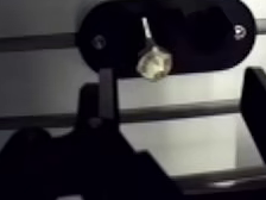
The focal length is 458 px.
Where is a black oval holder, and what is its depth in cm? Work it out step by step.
Position in the image: (195, 35)
Opposite edges: (75, 42), (256, 30)
Span in the image = √((256 - 75)² + (42 - 30)²) = 181 px
Actual span ≈ 10.6 cm
Depth = focal length · actual span / span in the image = 458 · 10.6 / 181 = 26.8 cm
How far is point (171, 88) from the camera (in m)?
0.27
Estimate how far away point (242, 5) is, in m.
0.26
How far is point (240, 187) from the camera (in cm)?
28.9
